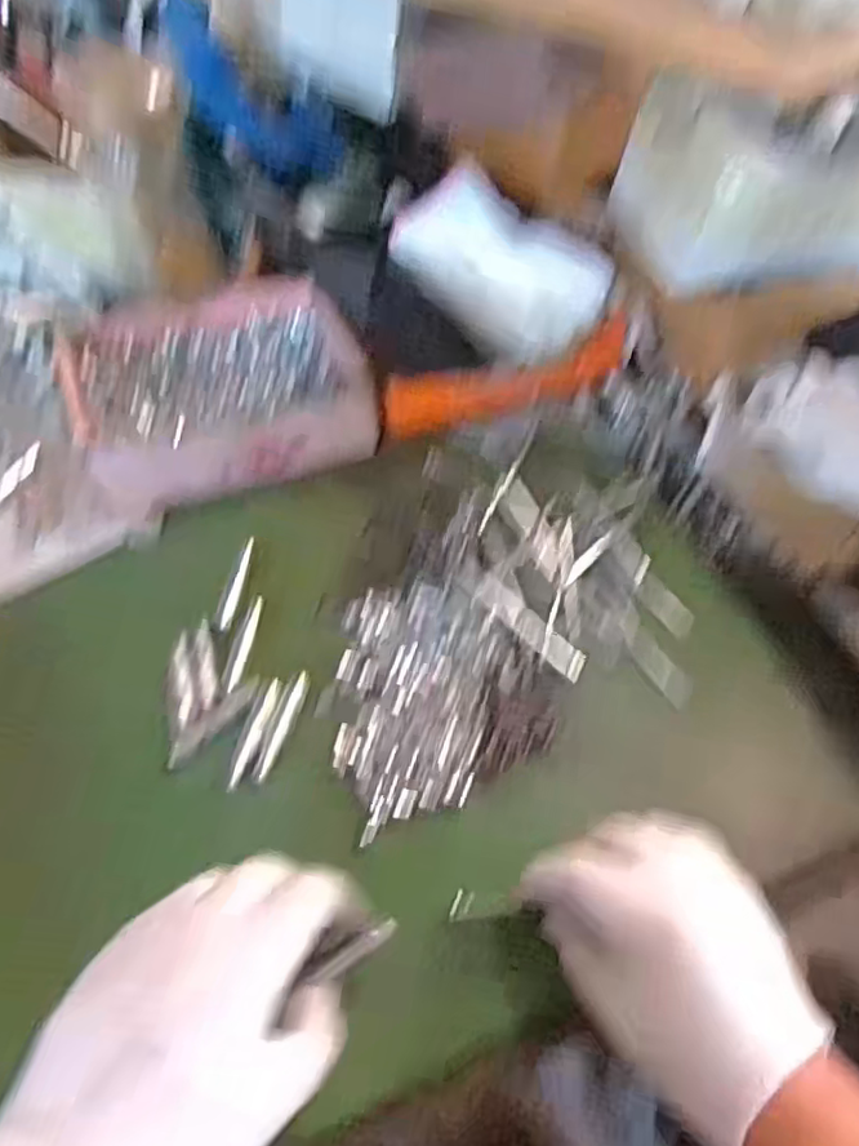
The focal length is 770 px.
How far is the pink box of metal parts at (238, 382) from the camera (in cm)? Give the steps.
Edges: (71, 429), (365, 355)
True size ≈ 20.4 cm
Size in the image = √((365 - 71)² + (429 - 355)²) = 303 px
Distance = focal length × true size / size in the image = 770 × 20.4 / 303 = 51.8 cm
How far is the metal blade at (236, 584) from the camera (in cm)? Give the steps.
Edges: (252, 537), (218, 630)
True size ≈ 5.7 cm
Size in the image = √((252 - 218)² + (630 - 537)²) = 99 px
Distance = focal length × true size / size in the image = 770 × 5.7 / 99 = 44.3 cm
